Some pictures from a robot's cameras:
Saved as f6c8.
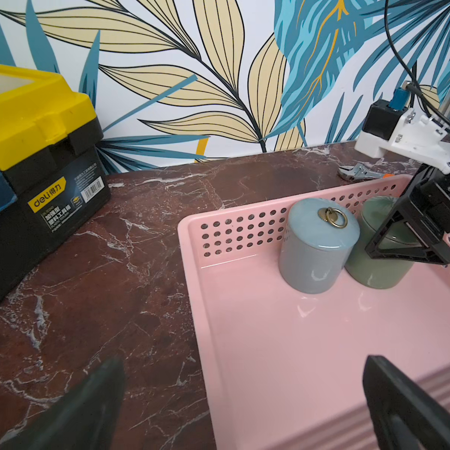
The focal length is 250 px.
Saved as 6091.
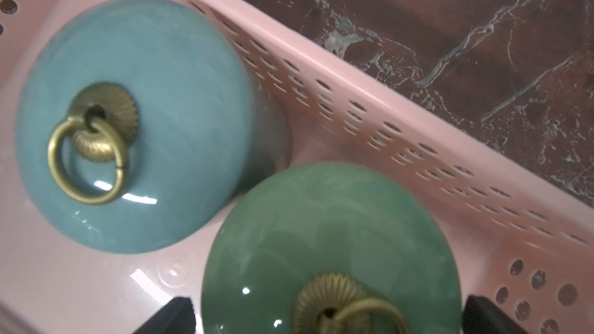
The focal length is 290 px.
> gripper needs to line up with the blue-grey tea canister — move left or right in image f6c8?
right
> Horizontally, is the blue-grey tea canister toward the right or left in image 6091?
left
